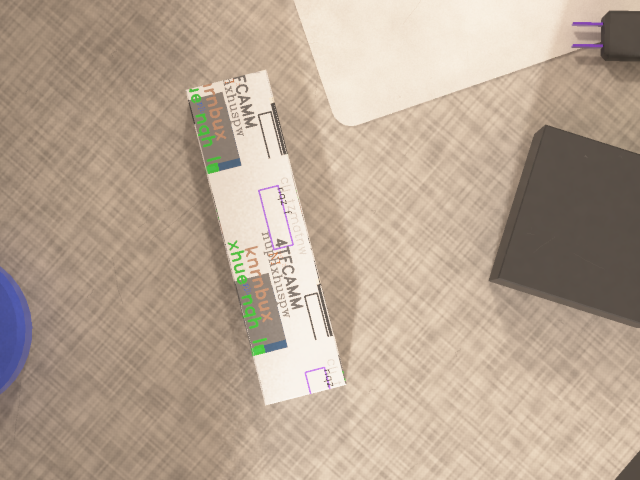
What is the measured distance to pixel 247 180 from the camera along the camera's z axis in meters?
1.080

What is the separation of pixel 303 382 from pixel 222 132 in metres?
0.147

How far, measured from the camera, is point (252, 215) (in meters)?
1.079

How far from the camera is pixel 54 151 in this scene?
1119mm

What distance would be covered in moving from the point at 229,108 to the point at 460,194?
146 millimetres

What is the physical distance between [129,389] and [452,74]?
0.261 meters

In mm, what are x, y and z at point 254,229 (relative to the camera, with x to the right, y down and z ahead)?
(-37, -6, 1079)

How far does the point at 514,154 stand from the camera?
112.1cm

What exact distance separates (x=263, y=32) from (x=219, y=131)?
0.077 meters

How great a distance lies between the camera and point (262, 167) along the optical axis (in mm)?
1080

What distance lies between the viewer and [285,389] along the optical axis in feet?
3.526

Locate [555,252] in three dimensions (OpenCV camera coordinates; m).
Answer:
(0.130, 0.007, 1.064)

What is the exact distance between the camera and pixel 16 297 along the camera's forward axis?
3.554 ft

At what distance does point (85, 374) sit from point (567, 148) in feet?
0.999

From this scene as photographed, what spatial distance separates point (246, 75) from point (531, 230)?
7.14 inches

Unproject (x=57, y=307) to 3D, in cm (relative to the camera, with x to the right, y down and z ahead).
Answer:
(-15.2, 3.9, 111.5)

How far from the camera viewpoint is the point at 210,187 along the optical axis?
1.080 m

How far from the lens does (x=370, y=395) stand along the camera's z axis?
3.655 ft
